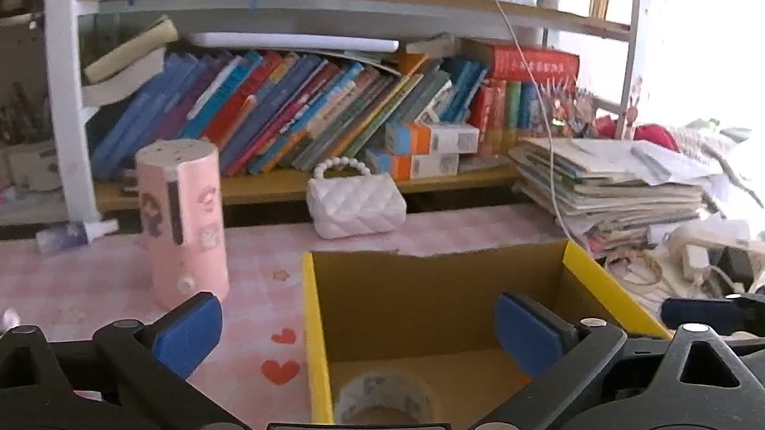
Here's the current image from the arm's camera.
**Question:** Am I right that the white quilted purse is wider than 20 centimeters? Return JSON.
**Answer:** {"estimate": false}

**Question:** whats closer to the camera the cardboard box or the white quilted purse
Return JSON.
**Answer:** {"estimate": "cardboard box"}

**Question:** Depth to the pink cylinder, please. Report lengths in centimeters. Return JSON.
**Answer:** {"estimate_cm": 41.3}

